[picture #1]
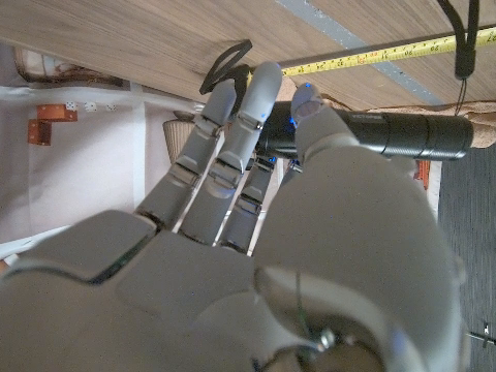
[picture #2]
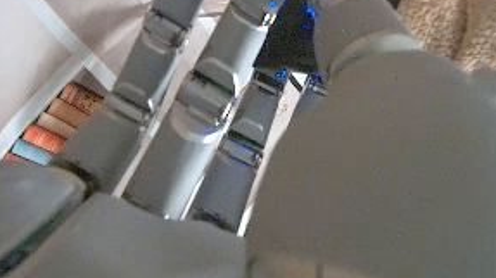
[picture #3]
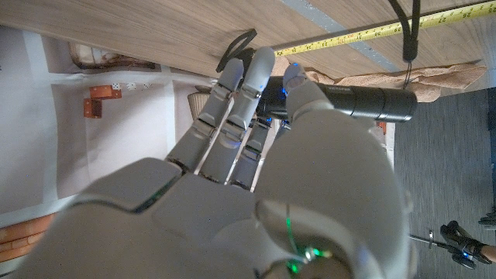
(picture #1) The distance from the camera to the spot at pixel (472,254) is 1507 millimeters.
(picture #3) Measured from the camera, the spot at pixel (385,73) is 425 millimeters away.
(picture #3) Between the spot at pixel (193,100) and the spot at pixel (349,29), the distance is 324 millimeters.
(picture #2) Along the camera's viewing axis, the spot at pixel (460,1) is 132 millimeters out.
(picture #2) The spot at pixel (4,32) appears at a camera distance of 420 millimeters.
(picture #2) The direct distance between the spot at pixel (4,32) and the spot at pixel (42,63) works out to 48 millimeters.
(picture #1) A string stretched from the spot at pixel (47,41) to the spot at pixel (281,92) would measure 324 millimeters.
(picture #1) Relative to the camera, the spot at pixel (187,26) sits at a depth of 265 millimeters.
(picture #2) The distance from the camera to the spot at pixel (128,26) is 476 millimeters.
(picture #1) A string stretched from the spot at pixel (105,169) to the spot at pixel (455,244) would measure 2097 millimeters.
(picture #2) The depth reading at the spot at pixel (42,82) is 448 millimeters.
